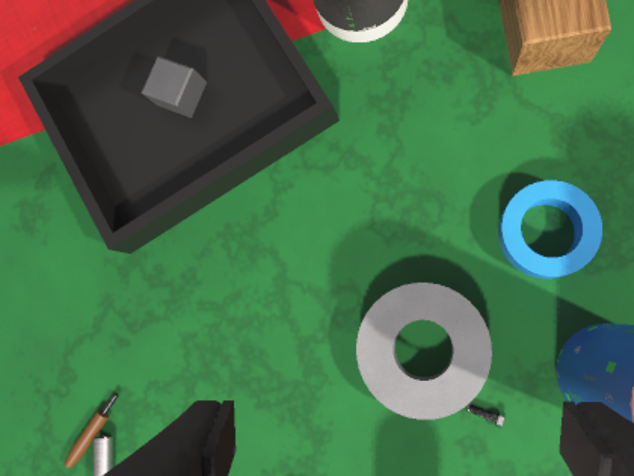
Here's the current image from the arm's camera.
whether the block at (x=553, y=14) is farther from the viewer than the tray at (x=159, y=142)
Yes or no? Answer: No.
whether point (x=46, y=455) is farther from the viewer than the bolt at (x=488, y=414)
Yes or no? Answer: Yes.
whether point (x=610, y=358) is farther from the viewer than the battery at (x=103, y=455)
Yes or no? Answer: No.
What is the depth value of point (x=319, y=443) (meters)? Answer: About 0.346 m.
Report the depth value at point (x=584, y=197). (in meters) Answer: About 0.318 m.
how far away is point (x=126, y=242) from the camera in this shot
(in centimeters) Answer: About 36.1 cm.
